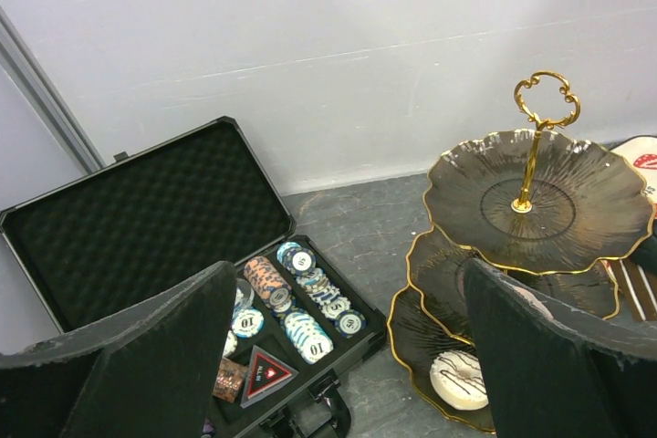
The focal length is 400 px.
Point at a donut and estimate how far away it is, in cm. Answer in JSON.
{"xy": [455, 370], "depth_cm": 43.1}
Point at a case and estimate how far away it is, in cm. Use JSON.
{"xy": [178, 209], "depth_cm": 57.3}
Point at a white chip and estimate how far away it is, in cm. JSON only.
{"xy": [248, 319], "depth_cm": 49.6}
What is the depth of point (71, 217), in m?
0.53
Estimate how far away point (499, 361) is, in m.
0.11
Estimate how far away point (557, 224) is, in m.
0.32
